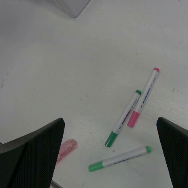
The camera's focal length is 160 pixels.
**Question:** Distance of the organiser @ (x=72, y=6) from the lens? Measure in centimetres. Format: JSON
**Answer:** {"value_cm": 34.0}

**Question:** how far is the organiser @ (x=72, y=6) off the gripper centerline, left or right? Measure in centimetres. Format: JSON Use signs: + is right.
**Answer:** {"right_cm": -8.4}

